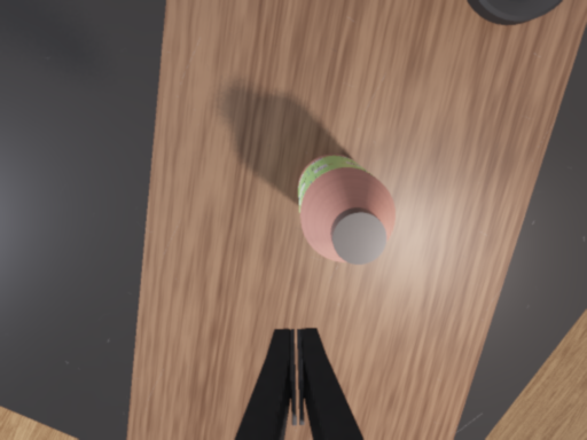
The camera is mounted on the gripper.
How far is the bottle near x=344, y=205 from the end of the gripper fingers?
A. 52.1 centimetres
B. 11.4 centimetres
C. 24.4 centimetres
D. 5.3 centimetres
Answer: B.
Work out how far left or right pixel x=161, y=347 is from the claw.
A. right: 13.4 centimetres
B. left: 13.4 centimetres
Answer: B.
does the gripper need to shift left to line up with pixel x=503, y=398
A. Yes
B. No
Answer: B.
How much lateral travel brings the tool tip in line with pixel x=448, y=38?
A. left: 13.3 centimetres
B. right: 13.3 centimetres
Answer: B.
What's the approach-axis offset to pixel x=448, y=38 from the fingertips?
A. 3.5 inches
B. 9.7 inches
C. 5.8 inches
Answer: B.
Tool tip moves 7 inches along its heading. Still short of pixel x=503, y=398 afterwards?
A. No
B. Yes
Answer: B.
